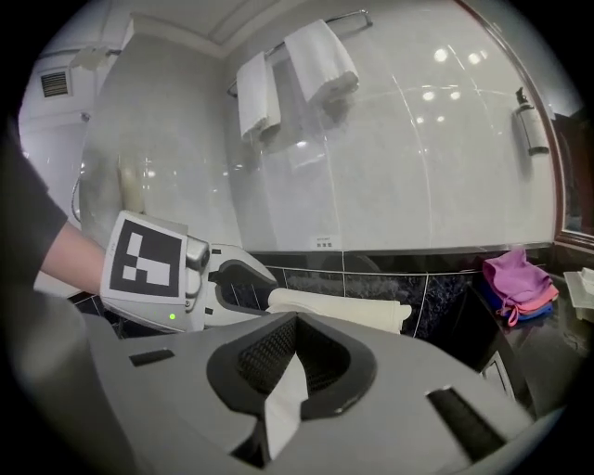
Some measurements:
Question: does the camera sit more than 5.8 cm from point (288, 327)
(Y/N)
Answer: Y.

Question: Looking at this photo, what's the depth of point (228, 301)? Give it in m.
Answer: 0.55 m.

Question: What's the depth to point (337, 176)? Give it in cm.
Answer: 34 cm.

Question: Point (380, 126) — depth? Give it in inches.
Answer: 10 in.

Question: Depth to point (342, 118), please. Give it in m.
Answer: 0.28 m.

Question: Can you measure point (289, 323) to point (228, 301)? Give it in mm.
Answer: 574 mm.

